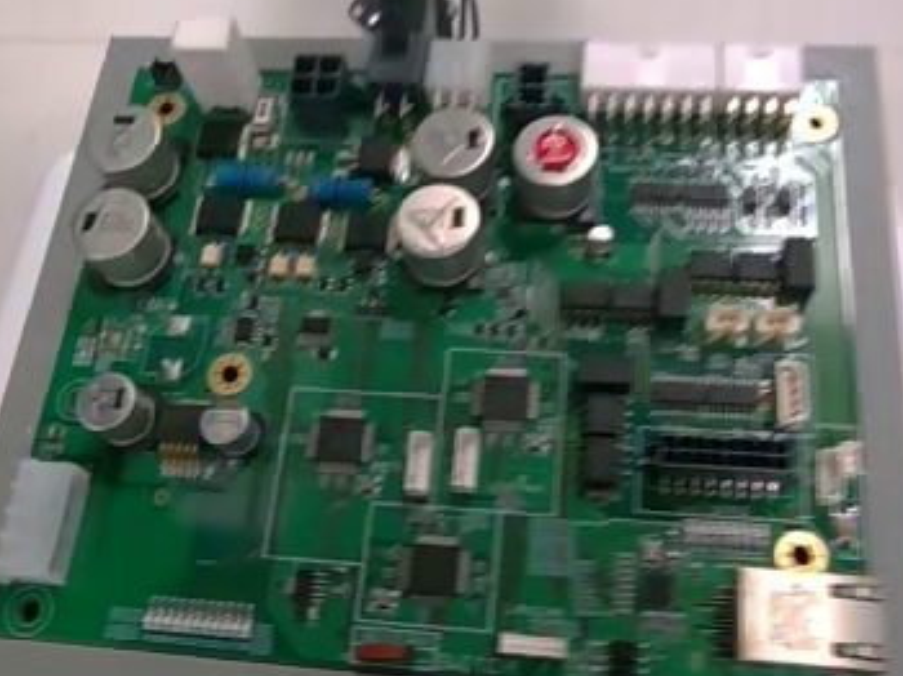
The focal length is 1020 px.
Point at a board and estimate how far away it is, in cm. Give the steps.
Pixel: (401, 473)
Endpoints: (59, 350), (857, 400)
Span in pixels = sqrt((857 - 59)^2 + (400 - 350)^2) = 800 px
Real span ≈ 17.0 cm
Depth = focal length * real span / span in pixels = 1020 * 17.0 / 800 = 21.7 cm
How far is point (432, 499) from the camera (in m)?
0.202
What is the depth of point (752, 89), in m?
0.226
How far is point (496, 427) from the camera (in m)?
0.207
